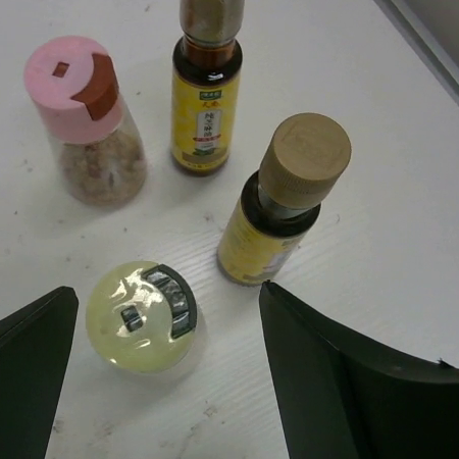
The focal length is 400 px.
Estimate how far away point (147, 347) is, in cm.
16.3
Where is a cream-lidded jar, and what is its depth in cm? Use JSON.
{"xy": [140, 319], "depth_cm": 16.6}
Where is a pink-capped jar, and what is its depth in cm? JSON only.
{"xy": [83, 121], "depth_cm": 20.9}
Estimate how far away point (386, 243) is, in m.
0.287
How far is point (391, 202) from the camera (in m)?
0.296
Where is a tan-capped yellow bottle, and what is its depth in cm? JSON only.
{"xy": [279, 203], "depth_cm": 15.6}
